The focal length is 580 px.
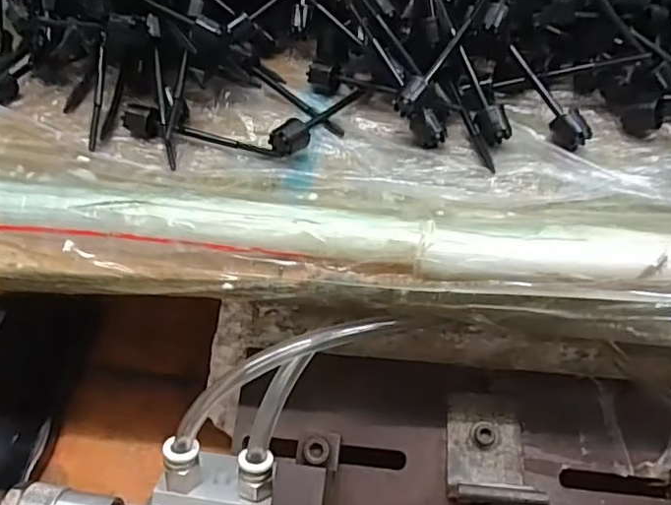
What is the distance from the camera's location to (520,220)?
24.2cm

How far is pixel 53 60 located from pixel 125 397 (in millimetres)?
209

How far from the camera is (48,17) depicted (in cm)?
32.4

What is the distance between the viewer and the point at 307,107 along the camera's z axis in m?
0.31

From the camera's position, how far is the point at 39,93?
33.5 cm

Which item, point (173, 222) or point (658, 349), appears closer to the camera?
point (173, 222)

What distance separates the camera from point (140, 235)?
0.25m

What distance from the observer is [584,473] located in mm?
277

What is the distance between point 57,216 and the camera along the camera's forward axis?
254 millimetres

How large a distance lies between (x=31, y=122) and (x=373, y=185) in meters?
0.19

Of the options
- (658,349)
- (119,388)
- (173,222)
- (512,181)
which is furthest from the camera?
(119,388)

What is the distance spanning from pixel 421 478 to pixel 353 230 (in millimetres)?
133

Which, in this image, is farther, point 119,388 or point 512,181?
point 119,388

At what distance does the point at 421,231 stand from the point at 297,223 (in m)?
0.05

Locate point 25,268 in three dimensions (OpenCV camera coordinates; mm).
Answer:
(-138, 7, 255)

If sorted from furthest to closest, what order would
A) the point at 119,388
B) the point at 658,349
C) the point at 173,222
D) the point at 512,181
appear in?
the point at 119,388 > the point at 658,349 > the point at 512,181 > the point at 173,222

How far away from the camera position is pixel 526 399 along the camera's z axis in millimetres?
291

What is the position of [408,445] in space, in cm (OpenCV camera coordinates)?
(3.6, 9.6, 28.8)

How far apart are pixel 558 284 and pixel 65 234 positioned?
208mm

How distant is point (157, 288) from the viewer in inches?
9.74

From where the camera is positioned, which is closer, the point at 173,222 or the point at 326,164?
the point at 173,222

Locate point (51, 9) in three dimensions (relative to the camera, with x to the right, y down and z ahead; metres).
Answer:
(-0.161, -0.137, 0.325)

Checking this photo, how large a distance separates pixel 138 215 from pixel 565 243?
17.6cm
